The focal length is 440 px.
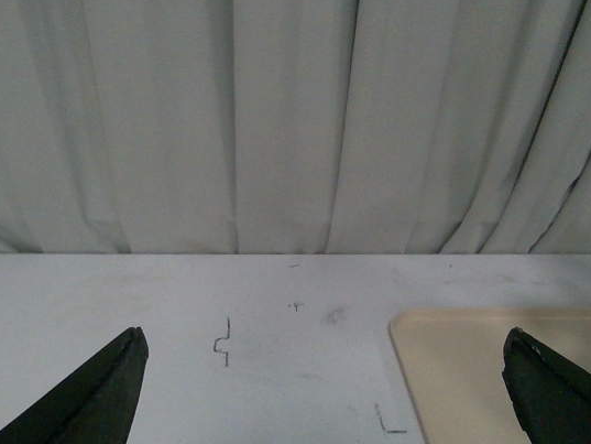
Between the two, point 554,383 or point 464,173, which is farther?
point 464,173

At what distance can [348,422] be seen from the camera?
0.375 meters

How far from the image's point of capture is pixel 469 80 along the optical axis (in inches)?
19.21

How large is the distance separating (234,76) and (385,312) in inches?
12.06

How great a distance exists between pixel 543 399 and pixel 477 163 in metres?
0.500

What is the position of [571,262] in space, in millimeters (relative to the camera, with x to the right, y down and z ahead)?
(384, 57, 623)

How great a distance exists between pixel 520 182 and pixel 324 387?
0.354m

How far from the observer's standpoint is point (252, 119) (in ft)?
1.553

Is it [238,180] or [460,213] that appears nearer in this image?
[238,180]

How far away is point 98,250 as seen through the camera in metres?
0.576

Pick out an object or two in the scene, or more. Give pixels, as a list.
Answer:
- white worktop (145, 321)

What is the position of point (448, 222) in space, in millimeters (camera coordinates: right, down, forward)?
(202, 0, 590)

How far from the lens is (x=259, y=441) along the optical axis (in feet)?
1.164

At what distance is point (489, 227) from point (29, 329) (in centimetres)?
57.4

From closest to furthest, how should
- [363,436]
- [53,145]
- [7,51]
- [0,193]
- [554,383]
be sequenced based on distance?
[554,383] → [363,436] → [7,51] → [53,145] → [0,193]

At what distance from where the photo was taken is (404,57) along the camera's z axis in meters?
0.453

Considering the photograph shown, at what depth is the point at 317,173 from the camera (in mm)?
520

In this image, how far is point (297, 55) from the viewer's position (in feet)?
1.449
